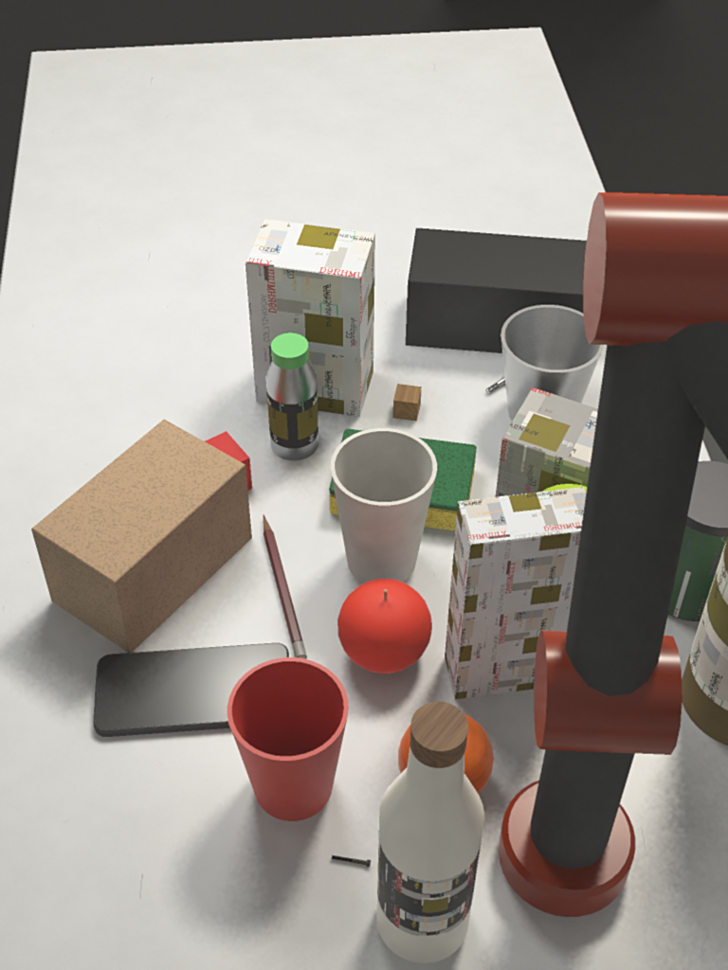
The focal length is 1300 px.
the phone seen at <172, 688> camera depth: 95.4 centimeters
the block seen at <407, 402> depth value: 114.1 centimeters
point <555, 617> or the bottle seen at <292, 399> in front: point <555, 617>
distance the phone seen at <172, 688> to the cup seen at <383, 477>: 23.0 centimeters
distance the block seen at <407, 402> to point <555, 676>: 48.1 centimeters
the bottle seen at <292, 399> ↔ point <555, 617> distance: 30.2 centimeters
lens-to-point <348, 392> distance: 113.9 centimeters
